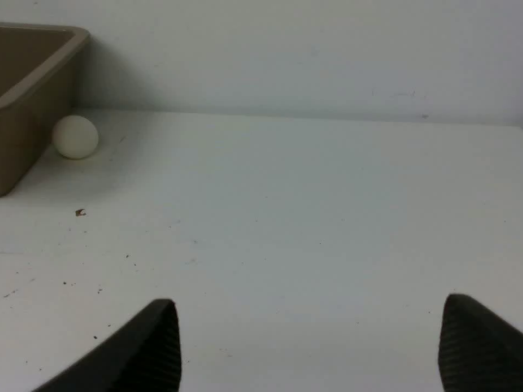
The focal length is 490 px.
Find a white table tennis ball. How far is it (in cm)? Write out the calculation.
Location: (75, 134)
Edge pixels: (75, 115), (75, 159)
Size in the image = 159 - 115 = 44 px
True size ≈ 4.1 cm
Depth = focal length * true size / size in the image = 490 * 4.1 / 44 = 45.7 cm
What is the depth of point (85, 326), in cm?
31.3
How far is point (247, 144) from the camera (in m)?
0.525
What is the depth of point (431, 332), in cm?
32.6
